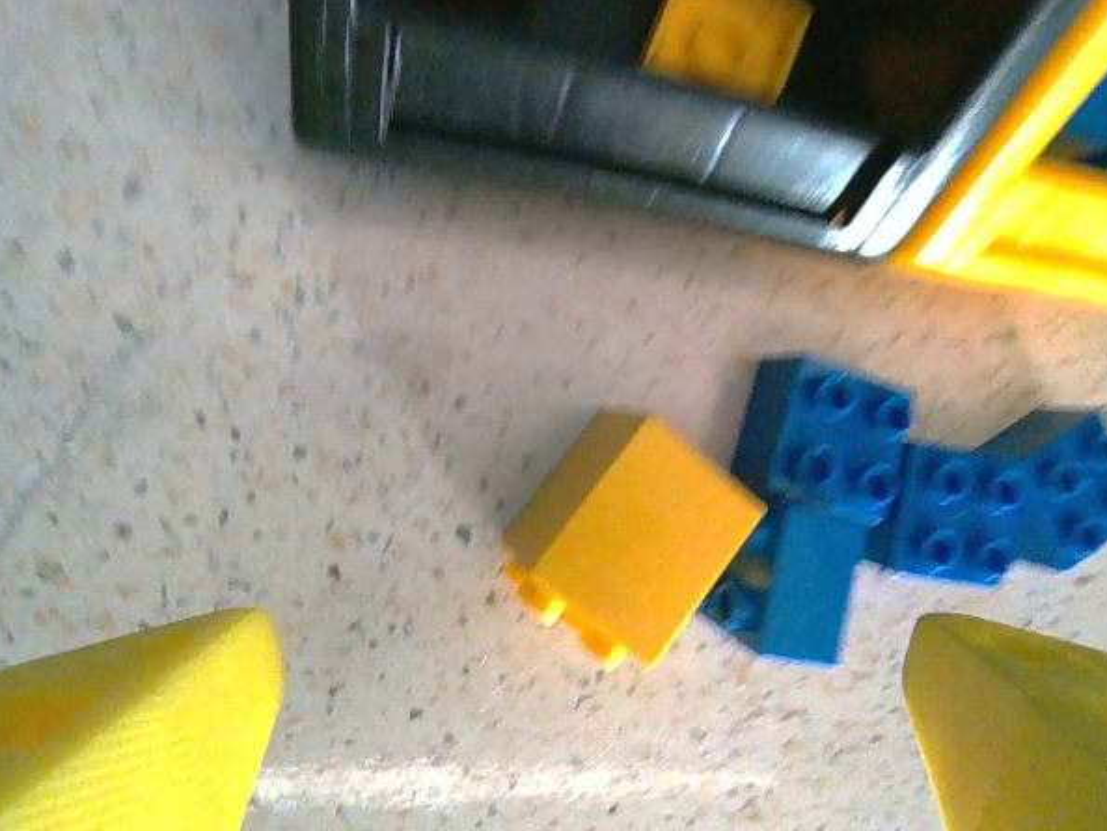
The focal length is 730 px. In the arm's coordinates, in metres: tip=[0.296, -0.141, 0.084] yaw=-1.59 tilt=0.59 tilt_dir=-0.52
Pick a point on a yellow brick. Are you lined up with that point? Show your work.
Yellow brick: at (632, 537)
Spot straight below the gripper: (517, 572)
Offset right in the picture ≈ 0.021 m
Offset up in the picture ≈ 0.007 m
Picture right, in the arm's axes = (cos(yaw), sin(yaw)) = (cos(-1.59), sin(-1.59)) = (-0.019, -1.000)
Picture up, in the arm's axes = (-sin(yaw), cos(yaw)) = (1.000, -0.019)
Move = offset right × picture right + offset up × picture up = 0.021 × (-0.019, -1.000) + 0.007 × (1.000, -0.019) = (0.007, -0.021) m
Goal = tip + move = (0.296, -0.141) + (0.007, -0.021) = (0.303, -0.162) m
Distance to move = √(0.007² + (-0.021)²) = 0.022 m
Lined up (within 0.02 m)? 0.022 ≥ 0.02, so no
